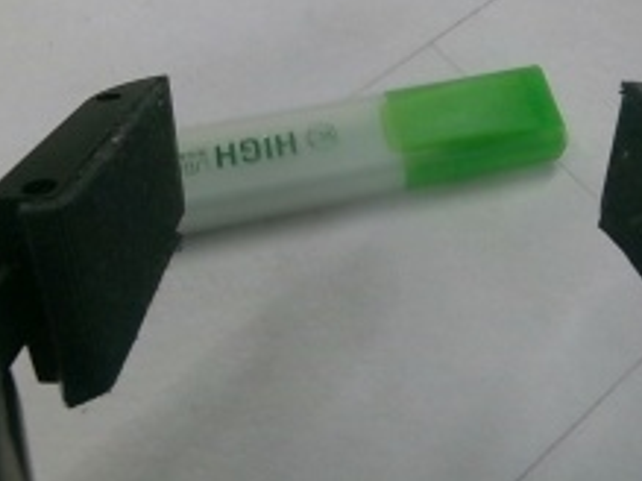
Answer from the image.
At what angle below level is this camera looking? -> 68 deg.
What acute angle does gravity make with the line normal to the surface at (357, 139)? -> 6 deg.
